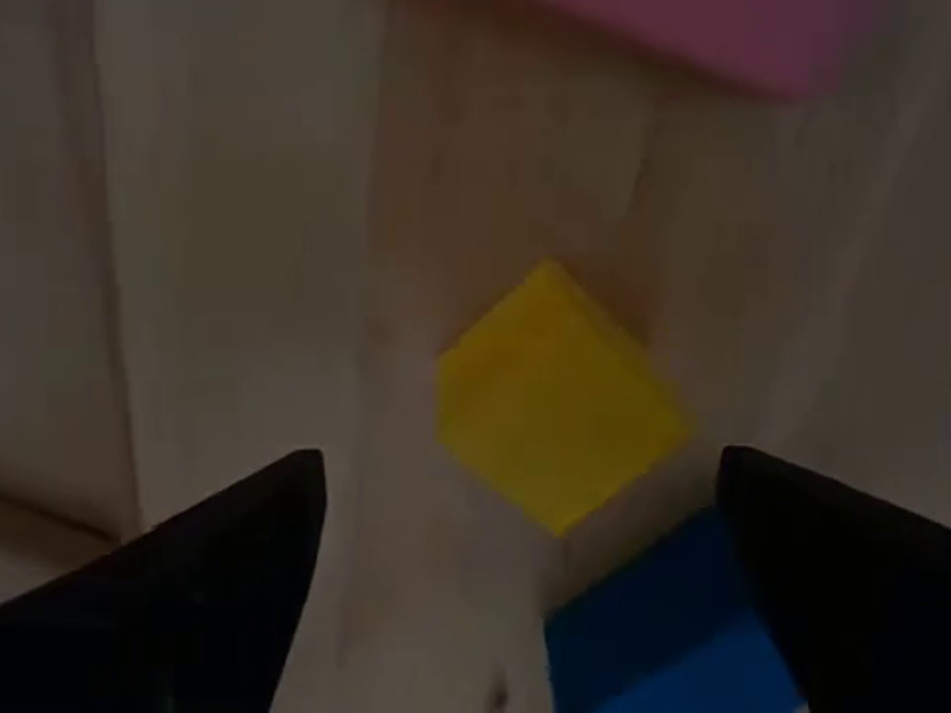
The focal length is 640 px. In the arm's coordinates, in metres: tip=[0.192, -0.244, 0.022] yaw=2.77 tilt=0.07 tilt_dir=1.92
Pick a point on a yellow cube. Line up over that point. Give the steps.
Yellow cube: pixel (559, 397)
Spot straight below the gripper: (523, 474)
Offset right in the picture ≈ 0.005 m
Offset up in the picture ≈ 0.016 m
Picture right, in the arm's axes = (cos(yaw), sin(yaw)) = (cos(2.77), sin(2.77)) = (-0.932, 0.363)
Picture up, in the arm's axes = (-sin(yaw), cos(yaw)) = (-0.363, -0.932)
Move = offset right * picture right + offset up * picture up = 0.005 * (-0.932, 0.363) + 0.016 * (-0.363, -0.932) = (-0.010, -0.013) m
Target = tip + move = (0.192, -0.244) + (-0.010, -0.013) = (0.182, -0.257) m
Length of the move = sqrt((-0.010)^2 + (-0.013)^2) = 0.016 m
Lined up to begin with (within 0.02 m)? 0.016 < 0.02, so yes
